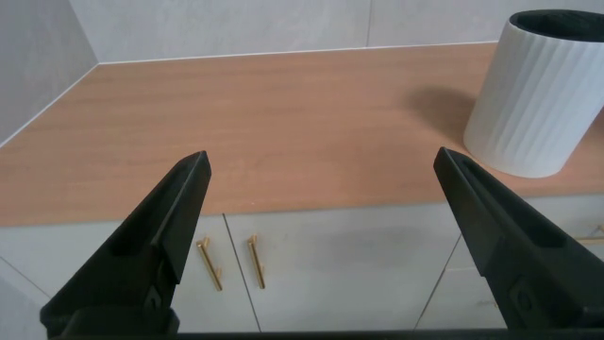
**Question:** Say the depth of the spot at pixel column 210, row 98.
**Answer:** I'd estimate 25.7 inches.

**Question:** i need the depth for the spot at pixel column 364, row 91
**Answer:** Depth: 25.5 inches.

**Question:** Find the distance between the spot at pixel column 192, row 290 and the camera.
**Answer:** 22.7 inches or so.

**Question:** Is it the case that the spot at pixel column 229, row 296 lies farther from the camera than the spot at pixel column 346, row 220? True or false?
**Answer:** True.

